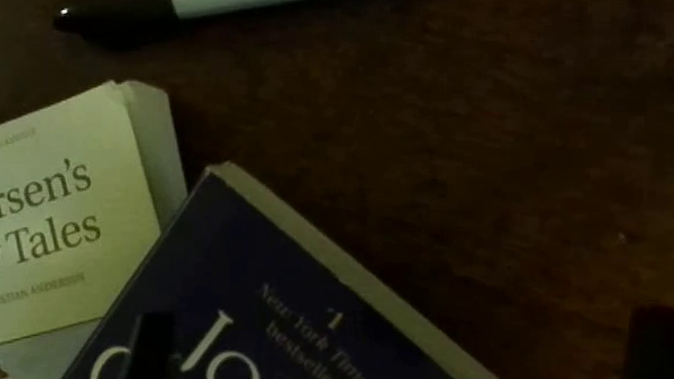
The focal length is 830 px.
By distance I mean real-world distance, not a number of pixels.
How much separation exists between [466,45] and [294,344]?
0.362 ft

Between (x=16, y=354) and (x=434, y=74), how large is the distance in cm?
17.0

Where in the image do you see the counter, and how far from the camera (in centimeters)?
[598,106], 25.2 centimeters

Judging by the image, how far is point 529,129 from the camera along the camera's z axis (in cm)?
25.8

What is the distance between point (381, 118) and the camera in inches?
10.70

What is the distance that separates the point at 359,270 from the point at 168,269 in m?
0.05

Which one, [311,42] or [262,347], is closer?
[262,347]

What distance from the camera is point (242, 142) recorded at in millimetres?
287

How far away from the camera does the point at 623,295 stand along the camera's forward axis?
0.25m

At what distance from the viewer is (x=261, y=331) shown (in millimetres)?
219

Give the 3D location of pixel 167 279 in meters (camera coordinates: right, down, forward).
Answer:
(-0.048, 0.025, 0.229)

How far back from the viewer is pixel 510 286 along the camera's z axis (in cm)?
25.5

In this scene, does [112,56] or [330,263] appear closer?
[330,263]

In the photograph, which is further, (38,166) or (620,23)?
(38,166)

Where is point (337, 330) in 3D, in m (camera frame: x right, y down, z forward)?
(0.000, 0.036, 0.212)

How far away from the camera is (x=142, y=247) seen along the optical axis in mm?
265

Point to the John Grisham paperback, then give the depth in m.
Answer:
(304, 377), 0.215 m

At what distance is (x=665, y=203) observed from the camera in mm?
245

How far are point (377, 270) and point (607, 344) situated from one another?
0.232 feet
